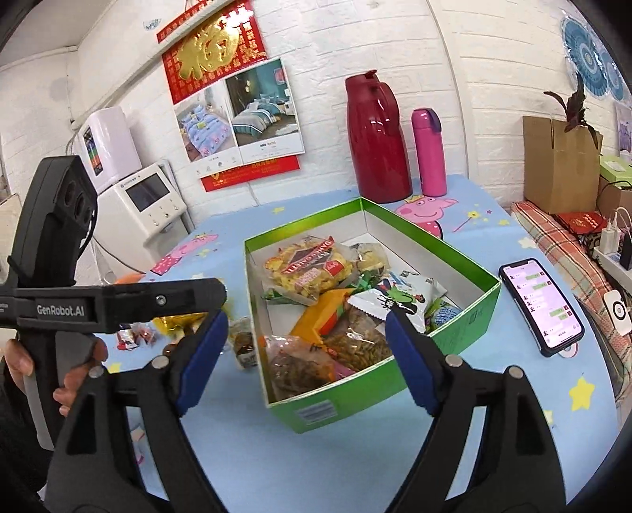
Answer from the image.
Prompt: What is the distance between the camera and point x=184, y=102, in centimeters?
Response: Approximately 61 cm.

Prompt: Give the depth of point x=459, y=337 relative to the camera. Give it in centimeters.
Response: Approximately 16 cm.

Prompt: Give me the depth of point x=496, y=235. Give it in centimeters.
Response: Approximately 30 cm.

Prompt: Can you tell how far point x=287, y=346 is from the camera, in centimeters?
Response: Approximately 19 cm.

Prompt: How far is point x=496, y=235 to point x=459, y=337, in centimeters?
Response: Approximately 25 cm.

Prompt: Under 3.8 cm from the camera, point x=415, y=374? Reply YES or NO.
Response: NO.

